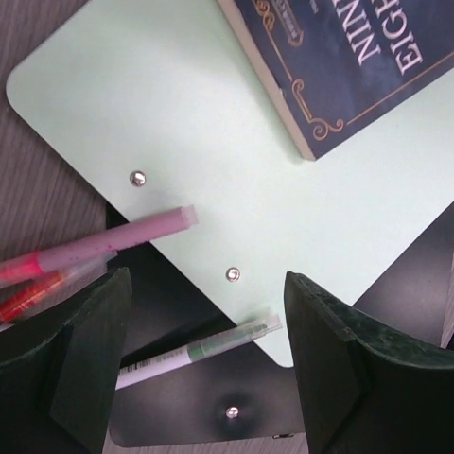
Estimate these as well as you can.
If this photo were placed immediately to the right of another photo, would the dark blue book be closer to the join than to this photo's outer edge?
No
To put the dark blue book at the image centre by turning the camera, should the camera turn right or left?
Right
